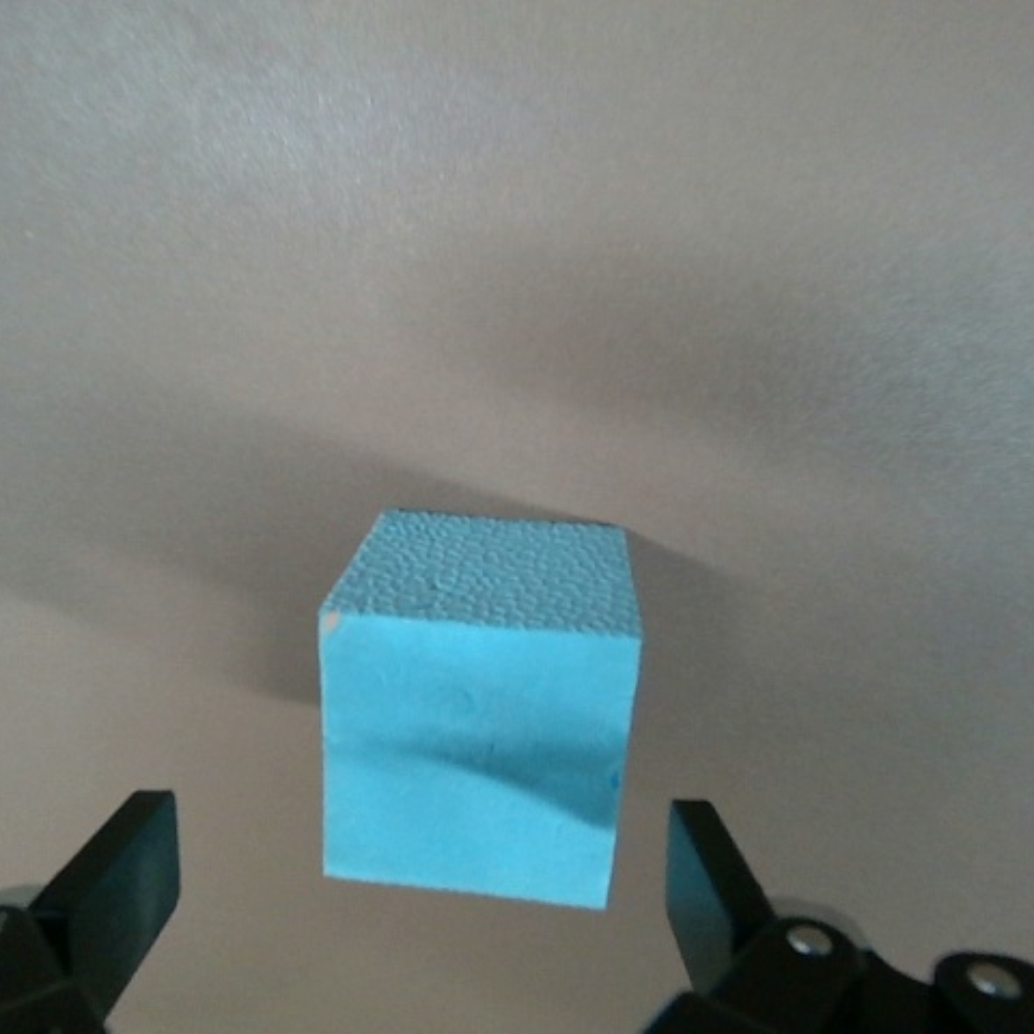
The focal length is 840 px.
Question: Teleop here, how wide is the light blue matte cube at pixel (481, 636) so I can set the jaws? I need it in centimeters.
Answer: 5.8 centimeters

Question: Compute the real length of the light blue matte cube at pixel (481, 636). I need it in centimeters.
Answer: 8.1 centimeters

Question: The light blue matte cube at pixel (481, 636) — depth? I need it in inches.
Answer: 6.0 inches

